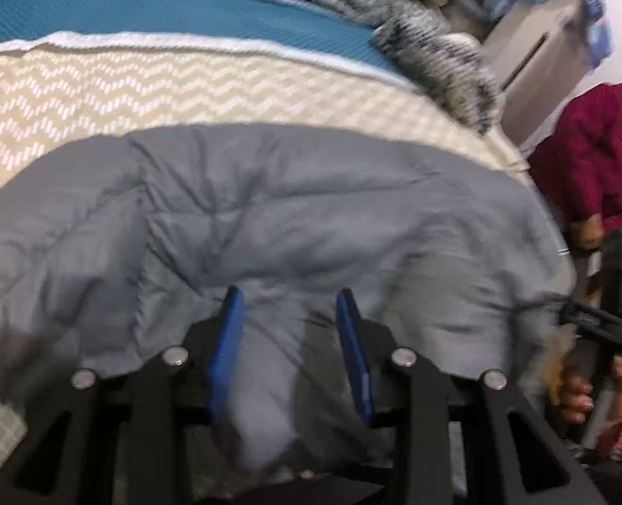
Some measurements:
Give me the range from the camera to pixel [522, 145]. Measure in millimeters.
1002 mm
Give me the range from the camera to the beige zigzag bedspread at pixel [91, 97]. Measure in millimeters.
226 mm
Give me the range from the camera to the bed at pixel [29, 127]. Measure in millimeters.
180 mm
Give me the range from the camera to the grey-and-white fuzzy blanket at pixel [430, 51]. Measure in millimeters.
471 mm
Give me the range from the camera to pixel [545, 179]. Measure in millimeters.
747 mm
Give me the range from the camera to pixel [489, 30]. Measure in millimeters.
742 mm
